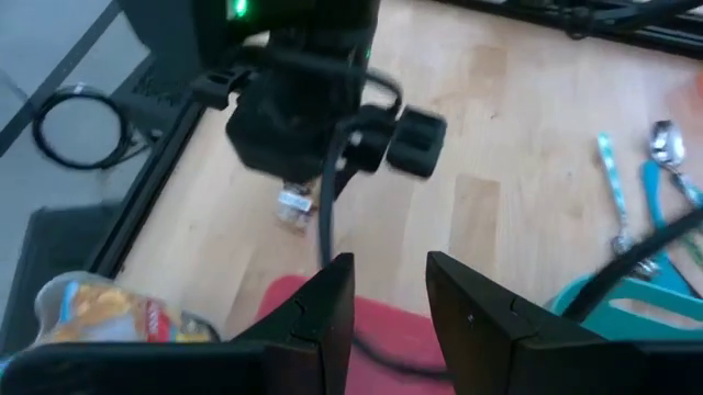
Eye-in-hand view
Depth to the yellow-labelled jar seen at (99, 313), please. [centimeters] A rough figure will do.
It's 17 centimeters away.

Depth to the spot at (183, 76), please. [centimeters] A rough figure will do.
It's 15 centimeters away.

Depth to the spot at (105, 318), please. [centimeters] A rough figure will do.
It's 17 centimeters away.

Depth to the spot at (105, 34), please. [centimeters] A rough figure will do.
It's 164 centimeters away.

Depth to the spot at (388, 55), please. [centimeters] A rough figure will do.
It's 47 centimeters away.

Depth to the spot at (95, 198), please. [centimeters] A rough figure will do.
It's 123 centimeters away.

